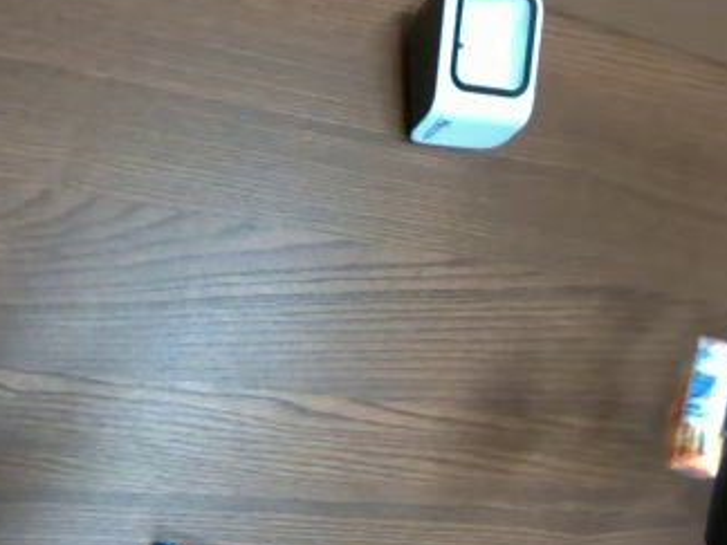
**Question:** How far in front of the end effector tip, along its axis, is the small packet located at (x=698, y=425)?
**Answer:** That'd be 0.256 m.

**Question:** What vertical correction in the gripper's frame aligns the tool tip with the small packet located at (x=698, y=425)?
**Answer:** Move the gripper 0.214 m down.

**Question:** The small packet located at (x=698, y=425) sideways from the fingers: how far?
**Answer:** 0.221 m to the right, approximately.

